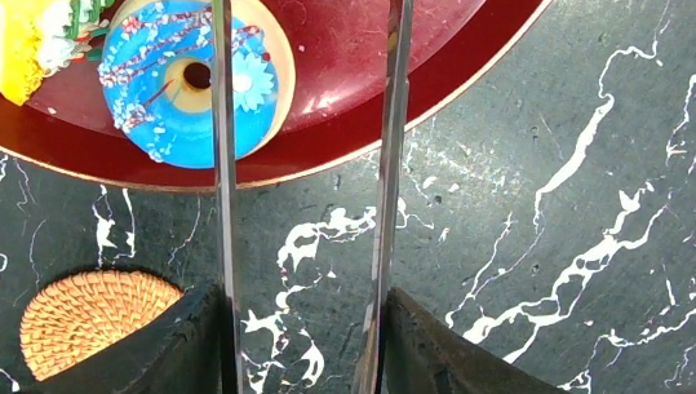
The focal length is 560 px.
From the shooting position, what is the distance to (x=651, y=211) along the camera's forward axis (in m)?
0.27

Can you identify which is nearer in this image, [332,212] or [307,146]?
[307,146]

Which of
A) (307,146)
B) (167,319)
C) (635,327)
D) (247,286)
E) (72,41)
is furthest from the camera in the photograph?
(635,327)

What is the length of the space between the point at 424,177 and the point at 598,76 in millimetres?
80

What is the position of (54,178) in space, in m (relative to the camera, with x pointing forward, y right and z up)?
(0.239, -0.130, 0.008)

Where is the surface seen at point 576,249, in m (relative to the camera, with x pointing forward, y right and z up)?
(0.272, 0.109, -0.026)

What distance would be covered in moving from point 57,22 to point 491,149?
17.3 cm

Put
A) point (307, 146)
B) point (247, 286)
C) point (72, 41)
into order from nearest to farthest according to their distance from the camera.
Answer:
1. point (72, 41)
2. point (307, 146)
3. point (247, 286)

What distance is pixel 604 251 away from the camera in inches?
10.78

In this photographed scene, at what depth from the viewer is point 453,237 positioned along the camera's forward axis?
0.870ft

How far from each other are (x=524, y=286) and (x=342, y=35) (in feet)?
0.50

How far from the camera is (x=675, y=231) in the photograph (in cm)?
27.1

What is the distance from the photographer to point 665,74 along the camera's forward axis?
237 mm

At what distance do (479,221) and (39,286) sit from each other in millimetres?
215

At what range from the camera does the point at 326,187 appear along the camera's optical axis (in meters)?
0.25

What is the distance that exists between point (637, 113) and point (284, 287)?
17.4 cm

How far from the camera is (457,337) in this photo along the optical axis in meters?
0.10

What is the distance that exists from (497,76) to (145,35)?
137mm

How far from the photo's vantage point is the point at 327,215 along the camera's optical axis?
0.838ft

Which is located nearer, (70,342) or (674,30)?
(674,30)

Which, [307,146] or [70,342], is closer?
[307,146]

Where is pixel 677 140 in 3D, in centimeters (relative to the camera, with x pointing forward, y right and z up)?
(25.0, 14.1, 2.4)

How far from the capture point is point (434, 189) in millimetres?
253
